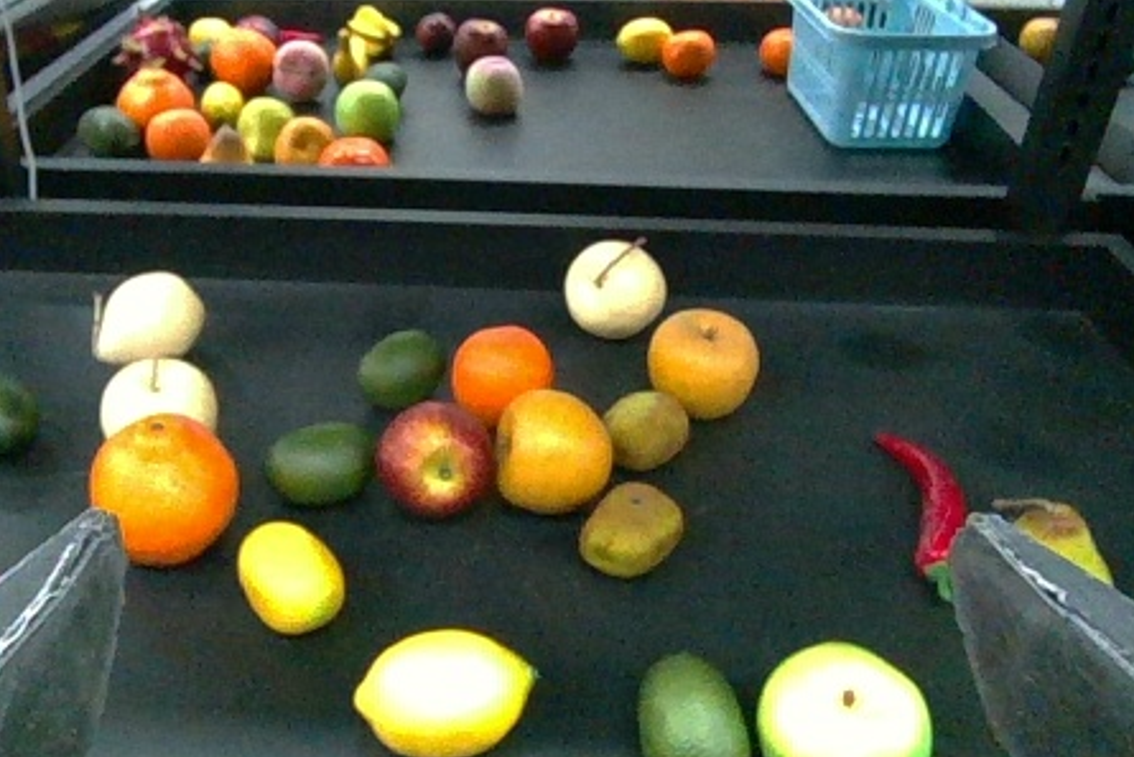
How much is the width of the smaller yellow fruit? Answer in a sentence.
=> From the image, the width of the smaller yellow fruit is estimated at 3.0 in.
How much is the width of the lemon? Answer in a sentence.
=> From the image, the width of the lemon is estimated at 3.1 in.
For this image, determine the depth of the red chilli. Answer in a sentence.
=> The red chilli sits 28.8 in from the camera.
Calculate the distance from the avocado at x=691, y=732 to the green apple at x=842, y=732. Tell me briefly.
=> Straight-line distance, the avocado to the green apple: 2.9 in.
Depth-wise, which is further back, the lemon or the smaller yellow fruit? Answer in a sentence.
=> For the lemon versus the smaller yellow fruit, the deeper object is the smaller yellow fruit.
